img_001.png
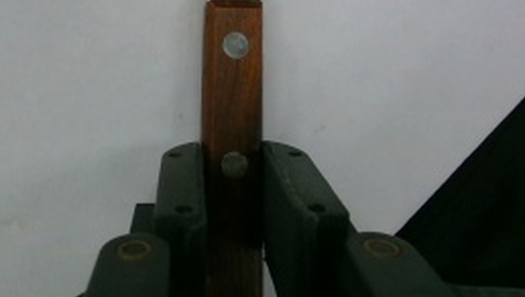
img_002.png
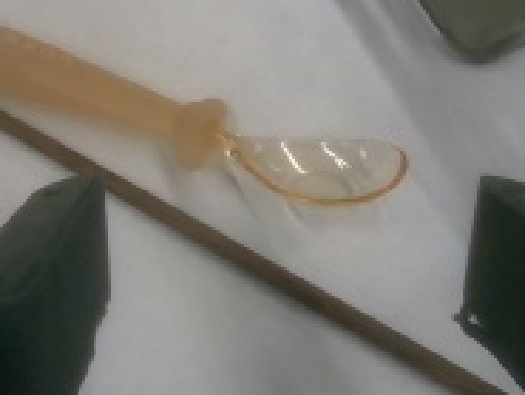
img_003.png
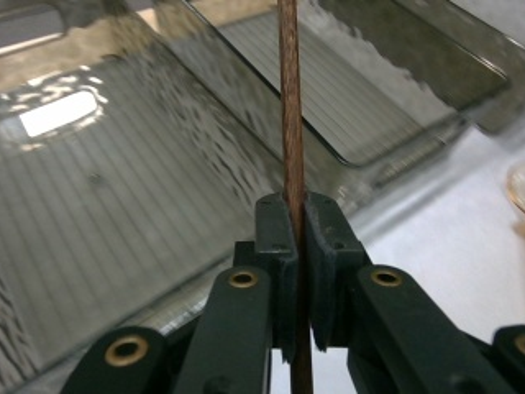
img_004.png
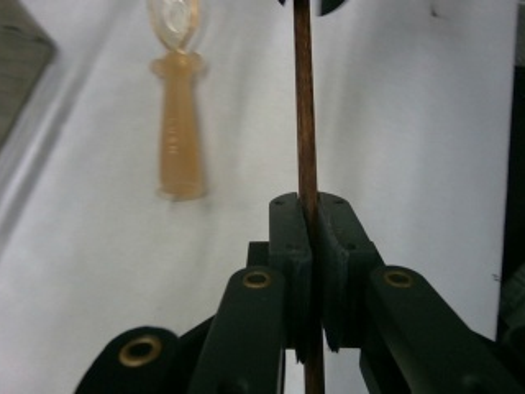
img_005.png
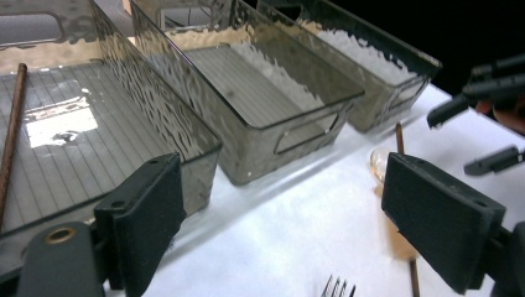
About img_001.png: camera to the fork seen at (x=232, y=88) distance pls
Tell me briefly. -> 9.0 centimeters or so.
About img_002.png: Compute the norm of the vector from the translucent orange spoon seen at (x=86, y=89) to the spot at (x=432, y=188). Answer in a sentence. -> It's about 10.1 centimeters.
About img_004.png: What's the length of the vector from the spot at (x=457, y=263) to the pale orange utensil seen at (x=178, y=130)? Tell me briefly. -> Close to 14.5 centimeters.
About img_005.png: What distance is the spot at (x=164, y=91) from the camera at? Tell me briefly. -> 22.5 centimeters or so.
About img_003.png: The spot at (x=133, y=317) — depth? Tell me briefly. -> Roughly 20.5 centimeters from the viewpoint.
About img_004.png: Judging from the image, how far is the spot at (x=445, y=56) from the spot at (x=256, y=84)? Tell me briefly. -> Estimated: 10.5 centimeters.
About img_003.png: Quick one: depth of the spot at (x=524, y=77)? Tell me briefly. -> Maybe 27.2 centimeters.
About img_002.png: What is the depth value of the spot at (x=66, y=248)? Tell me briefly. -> Depth: 8.0 centimeters.
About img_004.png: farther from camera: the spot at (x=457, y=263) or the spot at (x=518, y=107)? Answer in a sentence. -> The spot at (x=518, y=107) is further away.
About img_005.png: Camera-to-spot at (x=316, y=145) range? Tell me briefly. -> 29.9 centimeters from the camera.
